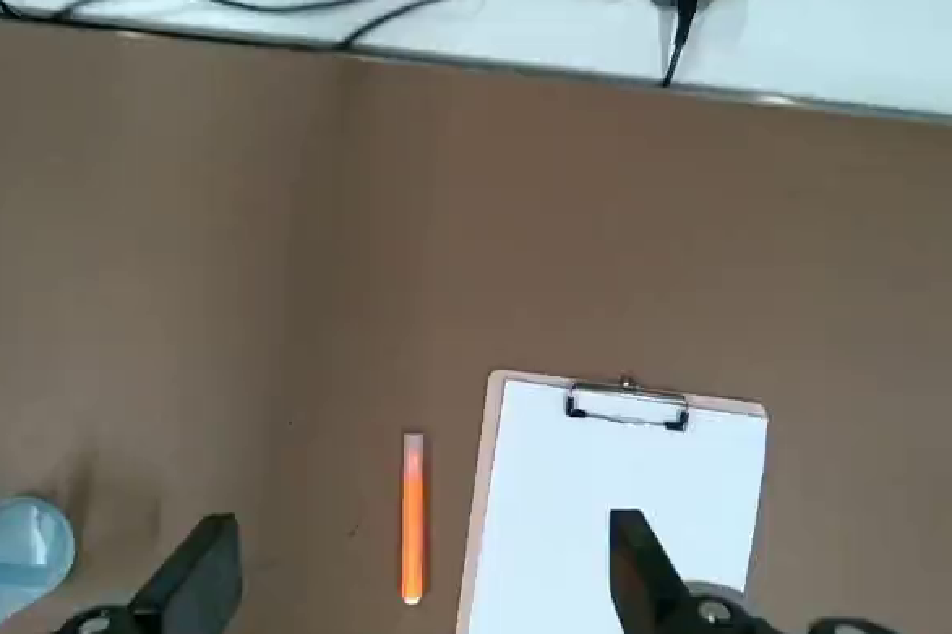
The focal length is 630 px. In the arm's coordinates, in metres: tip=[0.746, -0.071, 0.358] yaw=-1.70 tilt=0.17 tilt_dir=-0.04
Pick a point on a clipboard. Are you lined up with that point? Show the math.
Clipboard: pixel (561, 438)
Where the gripper would land: (463, 386)
Offset right in the picture ≈ 0.079 m
Offset up in the picture ≈ -0.042 m
Picture right, in the arm's axes = (cos(yaw), sin(yaw)) = (cos(-1.70), sin(-1.70)) = (-0.129, -0.992)
Picture up, in the arm's axes = (-sin(yaw), cos(yaw)) = (0.992, -0.129)
Move = offset right · picture right + offset up · picture up = 0.079 · (-0.129, -0.992) + (-0.042) · (0.992, -0.129) = (-0.052, -0.073) m
Goal = tip + move = (0.746, -0.071) + (-0.052, -0.073) = (0.694, -0.144) m
Length of the move = √((-0.052)² + (-0.073)²) = 0.090 m
Lined up (within 0.02 m)? 0.090 ≥ 0.02, so no
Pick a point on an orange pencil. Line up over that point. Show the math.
Orange pencil: pixel (414, 519)
Where the gripper would land: (463, 386)
Offset right in the picture ≈ -0.040 m
Offset up in the picture ≈ -0.105 m
Picture right, in the arm's axes = (cos(yaw), sin(yaw)) = (cos(-1.70), sin(-1.70)) = (-0.129, -0.992)
Picture up, in the arm's axes = (-sin(yaw), cos(yaw)) = (0.992, -0.129)
Move = offset right · picture right + offset up · picture up = -0.040 · (-0.129, -0.992) + (-0.105) · (0.992, -0.129) = (-0.099, 0.053) m
Goal = tip + move = (0.746, -0.071) + (-0.099, 0.053) = (0.647, -0.018) m
Length of the move = √((-0.099)² + 0.053²) = 0.112 m
Lined up to begin with (within 0.02 m)? 0.112 ≥ 0.02, so no
